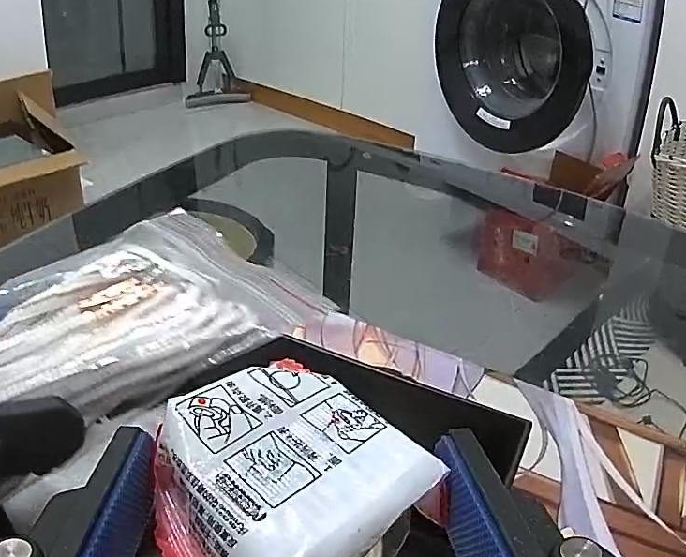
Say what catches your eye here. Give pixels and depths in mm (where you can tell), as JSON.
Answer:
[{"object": "glass table", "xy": [410, 212]}, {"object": "black tray", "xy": [466, 404], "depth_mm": 165}, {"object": "red-edged zip bag", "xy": [297, 474], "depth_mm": 100}, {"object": "picture mat", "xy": [644, 493], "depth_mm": 220}]

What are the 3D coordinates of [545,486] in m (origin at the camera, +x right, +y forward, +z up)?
(0.089, 0.226, -0.088)

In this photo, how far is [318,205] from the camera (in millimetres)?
578

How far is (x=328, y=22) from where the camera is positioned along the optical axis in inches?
71.57

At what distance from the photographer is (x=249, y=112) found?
2.20 meters

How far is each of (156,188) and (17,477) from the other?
41.8 cm

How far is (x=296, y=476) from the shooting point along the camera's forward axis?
0.326 ft

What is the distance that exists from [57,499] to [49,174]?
1.17 m

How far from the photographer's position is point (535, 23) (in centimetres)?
126.7

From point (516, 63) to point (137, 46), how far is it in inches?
60.77

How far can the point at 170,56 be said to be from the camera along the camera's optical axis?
224.0cm

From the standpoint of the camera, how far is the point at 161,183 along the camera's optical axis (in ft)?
1.65

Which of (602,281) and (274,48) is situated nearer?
(602,281)

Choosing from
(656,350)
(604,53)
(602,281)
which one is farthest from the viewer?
(604,53)

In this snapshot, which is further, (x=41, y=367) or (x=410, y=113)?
(x=410, y=113)

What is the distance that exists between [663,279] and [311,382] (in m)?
0.37

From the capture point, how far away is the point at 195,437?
10.4 centimetres

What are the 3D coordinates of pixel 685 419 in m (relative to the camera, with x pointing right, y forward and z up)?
(0.196, 0.277, -0.077)
